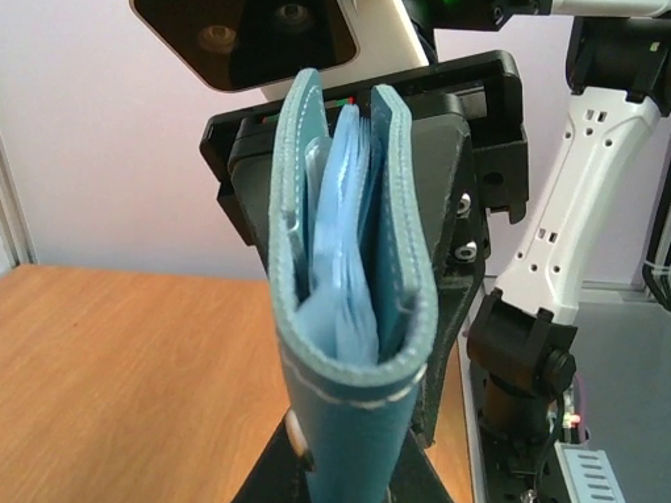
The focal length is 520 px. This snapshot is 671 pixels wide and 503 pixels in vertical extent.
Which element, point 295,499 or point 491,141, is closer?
point 295,499

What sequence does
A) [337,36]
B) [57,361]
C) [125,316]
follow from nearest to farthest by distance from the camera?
1. [337,36]
2. [57,361]
3. [125,316]

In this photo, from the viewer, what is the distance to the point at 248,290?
2.520ft

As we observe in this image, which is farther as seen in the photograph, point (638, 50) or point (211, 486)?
point (211, 486)

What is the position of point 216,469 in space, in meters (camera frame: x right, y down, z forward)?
(-0.111, 0.204, 0.482)

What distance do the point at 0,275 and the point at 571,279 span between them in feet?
2.785

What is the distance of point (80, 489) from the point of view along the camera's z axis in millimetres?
463

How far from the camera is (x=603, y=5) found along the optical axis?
0.317m

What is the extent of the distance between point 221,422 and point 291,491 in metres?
0.505

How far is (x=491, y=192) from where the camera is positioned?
169mm

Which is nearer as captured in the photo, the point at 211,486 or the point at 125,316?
the point at 211,486

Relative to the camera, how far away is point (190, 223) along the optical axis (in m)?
0.809

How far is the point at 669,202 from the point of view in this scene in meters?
0.688

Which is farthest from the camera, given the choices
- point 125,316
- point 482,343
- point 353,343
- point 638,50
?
point 125,316

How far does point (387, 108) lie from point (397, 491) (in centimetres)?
5.6

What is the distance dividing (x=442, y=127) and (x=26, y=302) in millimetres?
781

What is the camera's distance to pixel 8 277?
813 millimetres

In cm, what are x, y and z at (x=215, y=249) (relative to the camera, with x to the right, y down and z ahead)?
(-19.1, -0.3, 82.0)

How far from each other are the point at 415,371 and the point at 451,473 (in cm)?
48.0

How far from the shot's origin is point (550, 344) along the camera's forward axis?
1.406ft

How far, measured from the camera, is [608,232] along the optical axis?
73.3cm

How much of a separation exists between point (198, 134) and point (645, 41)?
56.8 centimetres

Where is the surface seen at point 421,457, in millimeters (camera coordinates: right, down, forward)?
(12, 29, 72)
